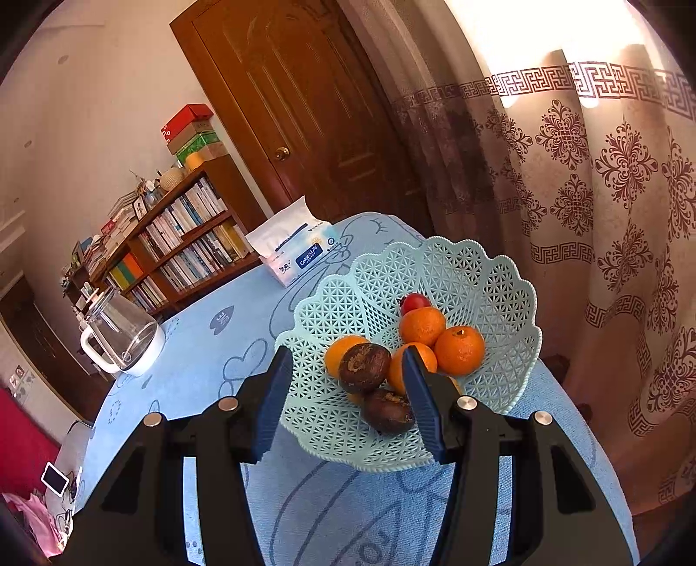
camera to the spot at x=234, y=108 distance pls 105.4 cm
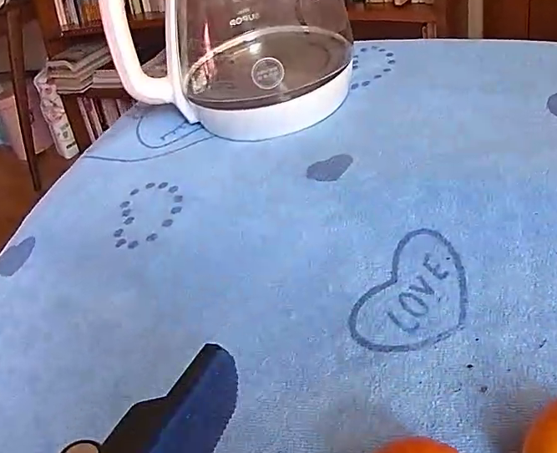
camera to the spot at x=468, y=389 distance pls 20.8 cm
